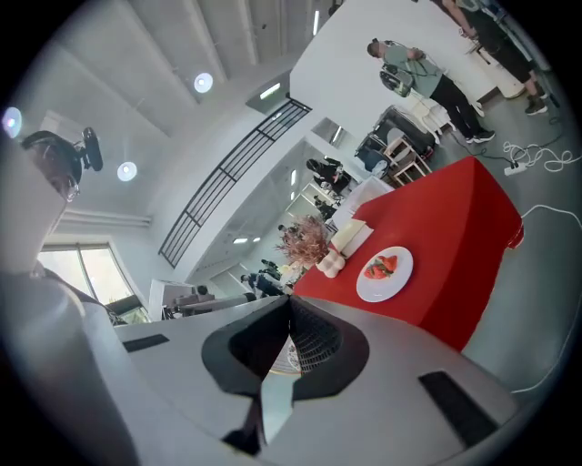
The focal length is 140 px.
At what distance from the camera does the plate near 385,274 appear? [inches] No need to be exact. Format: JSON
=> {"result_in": 10}
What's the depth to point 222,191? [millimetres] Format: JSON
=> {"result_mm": 3218}
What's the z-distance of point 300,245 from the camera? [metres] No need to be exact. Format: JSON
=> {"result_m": 0.45}
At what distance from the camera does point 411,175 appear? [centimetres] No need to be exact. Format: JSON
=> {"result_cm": 164}
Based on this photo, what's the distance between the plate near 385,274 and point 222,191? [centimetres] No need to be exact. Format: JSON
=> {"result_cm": 371}
